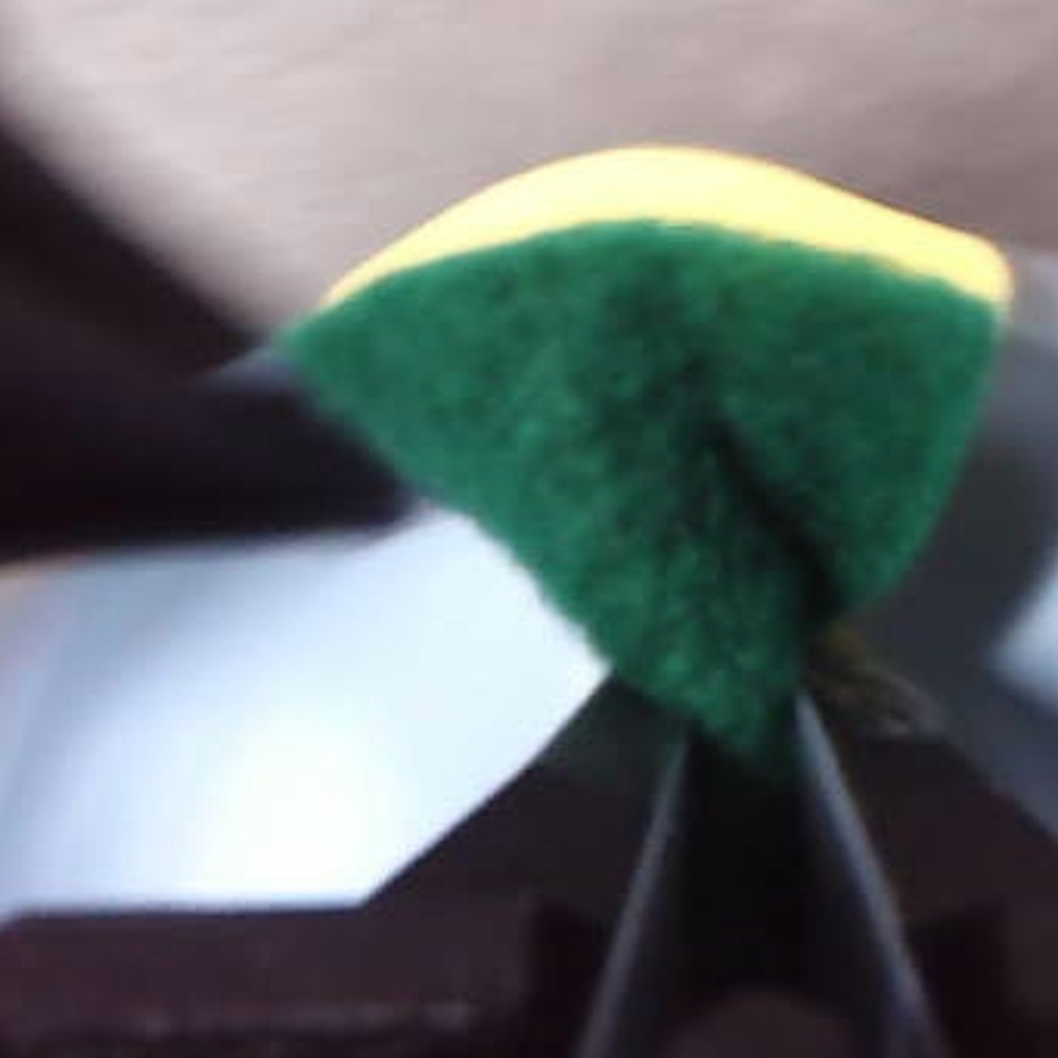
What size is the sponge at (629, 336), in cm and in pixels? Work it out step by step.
Actual span ≈ 5.0 cm
Opposite edges: (448, 208), (924, 545)
Span in the image = √((924 − 448)² + (545 − 208)²) = 583 px
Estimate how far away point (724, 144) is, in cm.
38.6
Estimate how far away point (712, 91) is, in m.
0.40
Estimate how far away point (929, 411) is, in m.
0.11
